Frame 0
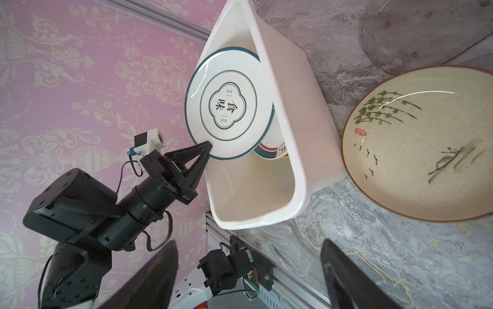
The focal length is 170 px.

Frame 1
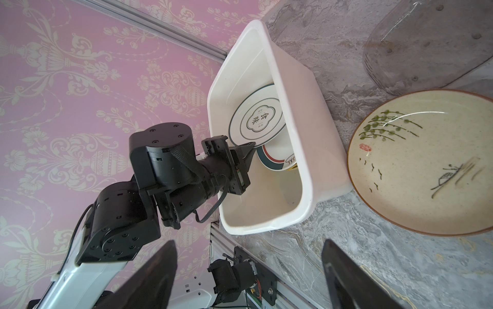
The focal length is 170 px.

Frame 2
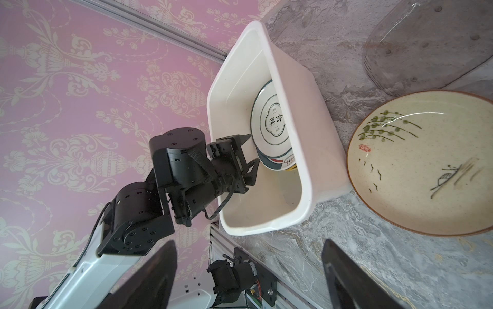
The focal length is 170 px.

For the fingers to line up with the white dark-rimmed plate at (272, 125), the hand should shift 6.6 centimetres right.
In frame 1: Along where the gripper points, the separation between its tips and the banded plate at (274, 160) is 30.8 centimetres.
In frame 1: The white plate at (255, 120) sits 35.4 centimetres from the gripper's fingertips.
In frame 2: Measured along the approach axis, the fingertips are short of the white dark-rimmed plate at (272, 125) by 35.6 centimetres.
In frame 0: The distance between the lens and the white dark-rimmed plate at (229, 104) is 31.1 centimetres.
